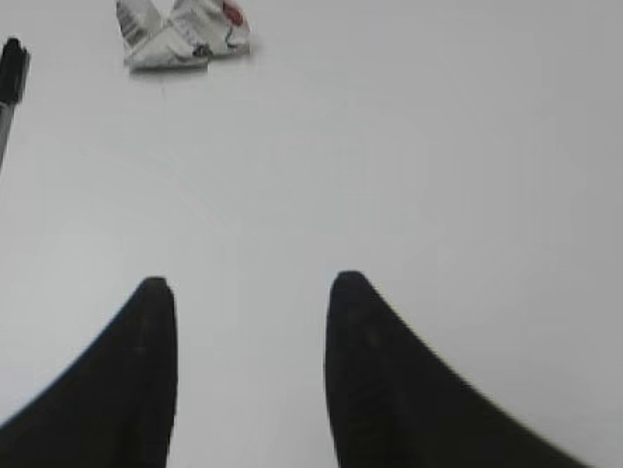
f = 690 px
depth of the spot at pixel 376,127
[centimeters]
38.5 cm.
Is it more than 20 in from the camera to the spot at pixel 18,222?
no
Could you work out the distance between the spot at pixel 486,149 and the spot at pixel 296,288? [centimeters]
Estimated: 13.2 cm.
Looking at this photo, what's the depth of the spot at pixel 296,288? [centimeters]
Approximately 34.2 cm.
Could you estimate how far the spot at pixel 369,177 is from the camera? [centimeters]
I'd say 37.1 cm.
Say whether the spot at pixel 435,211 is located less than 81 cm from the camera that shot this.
yes
